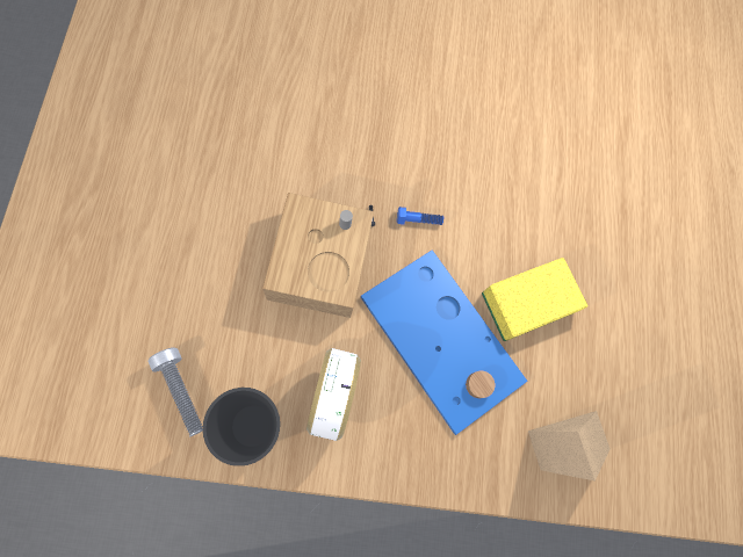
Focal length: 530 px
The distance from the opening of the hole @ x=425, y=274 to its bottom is 0.2 inches.
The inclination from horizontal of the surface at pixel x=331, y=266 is 0°.
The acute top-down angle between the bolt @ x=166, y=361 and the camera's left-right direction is 62°.
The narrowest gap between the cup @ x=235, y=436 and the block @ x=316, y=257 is 4.0 inches.
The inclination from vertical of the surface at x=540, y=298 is 90°.
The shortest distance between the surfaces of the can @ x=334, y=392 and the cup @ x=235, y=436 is 1.0 inches.
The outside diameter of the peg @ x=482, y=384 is 1.1 inches.
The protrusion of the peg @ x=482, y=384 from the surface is 0.5 inches.
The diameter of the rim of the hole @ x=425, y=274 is 0.7 inches.
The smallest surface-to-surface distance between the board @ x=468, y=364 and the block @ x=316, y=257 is 0.2 inches.
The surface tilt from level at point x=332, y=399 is 11°.
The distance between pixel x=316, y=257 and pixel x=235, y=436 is 7.9 inches.
